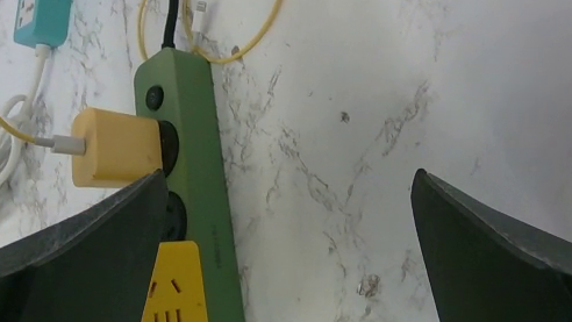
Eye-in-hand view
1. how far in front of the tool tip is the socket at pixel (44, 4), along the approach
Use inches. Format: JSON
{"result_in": 11.4}
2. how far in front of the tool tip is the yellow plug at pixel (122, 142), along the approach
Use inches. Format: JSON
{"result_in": 2.9}
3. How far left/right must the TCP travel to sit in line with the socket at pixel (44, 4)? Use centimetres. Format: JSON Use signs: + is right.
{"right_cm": -23.8}
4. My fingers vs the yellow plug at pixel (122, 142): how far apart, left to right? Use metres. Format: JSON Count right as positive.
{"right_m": -0.093}
